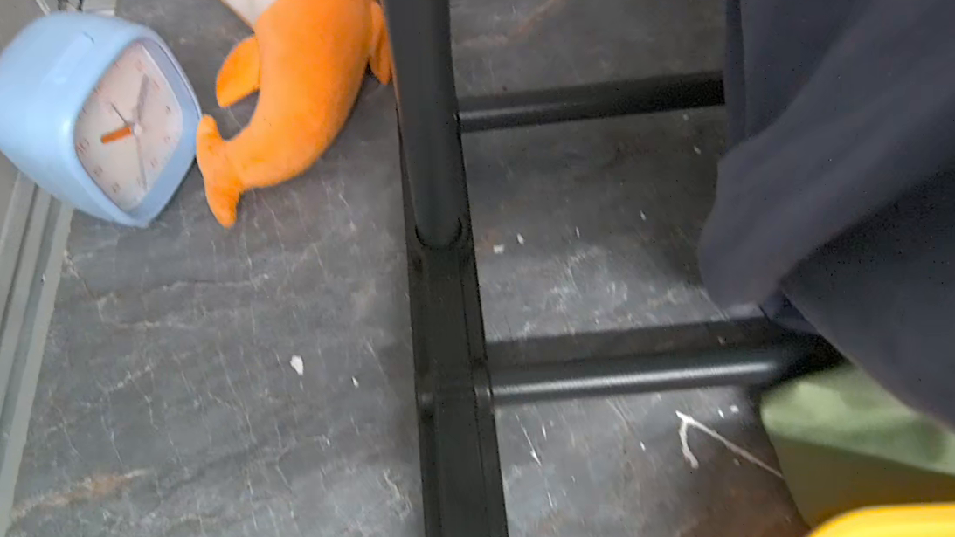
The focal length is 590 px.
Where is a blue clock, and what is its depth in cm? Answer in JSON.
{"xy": [88, 108], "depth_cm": 30.0}
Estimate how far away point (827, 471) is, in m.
0.26
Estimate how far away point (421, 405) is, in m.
0.27
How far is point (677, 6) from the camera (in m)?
0.40
